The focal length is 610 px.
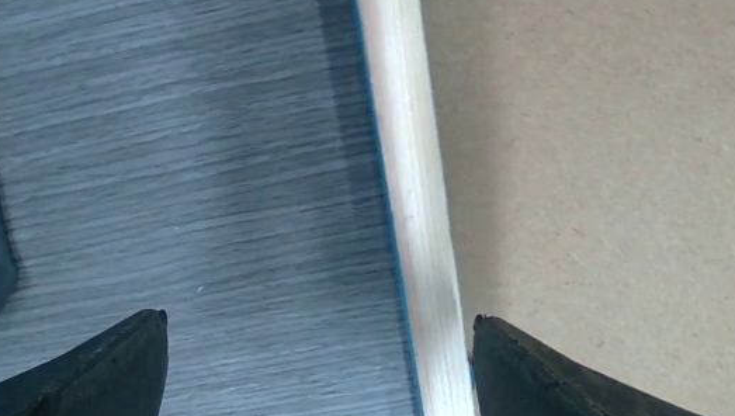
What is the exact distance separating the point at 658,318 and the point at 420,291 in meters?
0.071

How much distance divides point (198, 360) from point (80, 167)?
67mm

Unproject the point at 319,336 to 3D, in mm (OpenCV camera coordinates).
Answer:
(-15, 39, 183)

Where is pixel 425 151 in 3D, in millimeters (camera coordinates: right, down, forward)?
(14, -14, 156)

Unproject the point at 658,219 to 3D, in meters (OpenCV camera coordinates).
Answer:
(0.079, 0.004, 0.171)

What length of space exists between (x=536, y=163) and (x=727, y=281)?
0.065m

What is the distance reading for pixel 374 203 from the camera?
17.6cm

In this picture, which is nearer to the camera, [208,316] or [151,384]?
[151,384]

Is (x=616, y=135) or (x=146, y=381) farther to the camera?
(x=616, y=135)

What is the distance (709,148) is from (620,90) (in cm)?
2.9

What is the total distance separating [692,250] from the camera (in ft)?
0.567

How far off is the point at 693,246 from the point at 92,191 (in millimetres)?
170

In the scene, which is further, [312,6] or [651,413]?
[312,6]

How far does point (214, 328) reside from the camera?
0.592ft

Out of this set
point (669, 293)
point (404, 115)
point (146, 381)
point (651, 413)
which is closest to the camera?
point (651, 413)

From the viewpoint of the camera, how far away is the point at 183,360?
182 millimetres

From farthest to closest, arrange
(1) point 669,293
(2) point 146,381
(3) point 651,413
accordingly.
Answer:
(1) point 669,293
(2) point 146,381
(3) point 651,413

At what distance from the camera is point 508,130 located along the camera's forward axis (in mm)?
164

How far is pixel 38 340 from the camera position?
0.178 m

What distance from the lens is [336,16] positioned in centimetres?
16.7

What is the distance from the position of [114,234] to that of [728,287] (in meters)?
0.176

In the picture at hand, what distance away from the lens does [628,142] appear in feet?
0.547

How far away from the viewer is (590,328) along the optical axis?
176 millimetres
